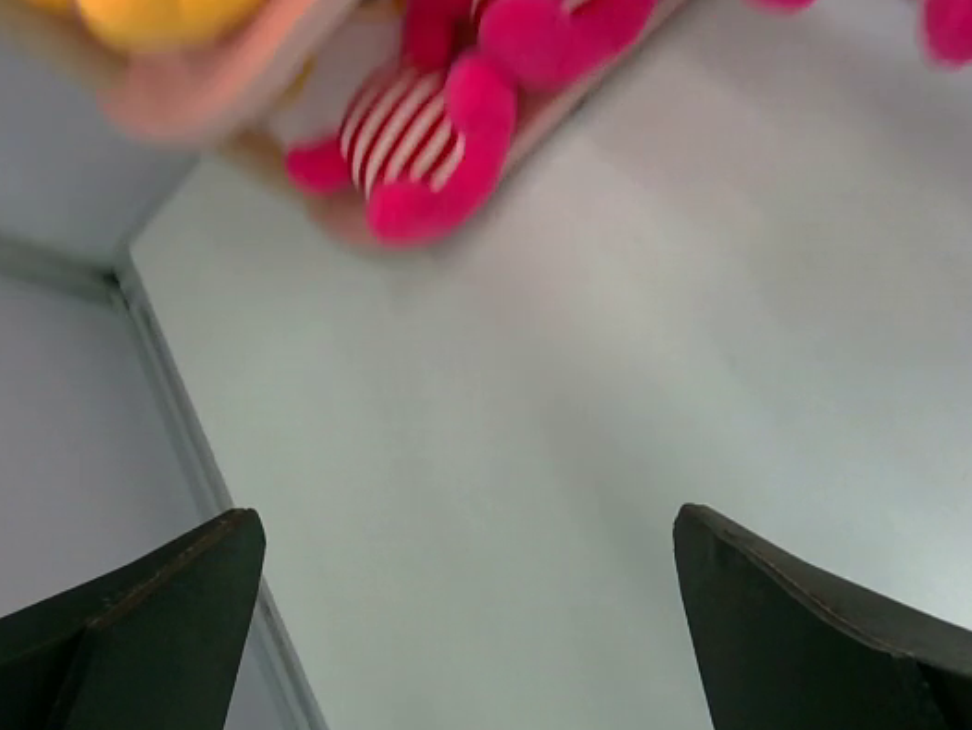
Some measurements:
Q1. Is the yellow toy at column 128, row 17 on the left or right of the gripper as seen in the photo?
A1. Left

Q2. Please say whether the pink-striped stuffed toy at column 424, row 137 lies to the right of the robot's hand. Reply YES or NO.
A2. NO

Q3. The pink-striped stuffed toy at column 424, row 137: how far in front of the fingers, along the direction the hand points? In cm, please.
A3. About 28.6 centimeters

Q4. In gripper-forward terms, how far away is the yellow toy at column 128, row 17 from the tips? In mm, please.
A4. About 208 millimeters

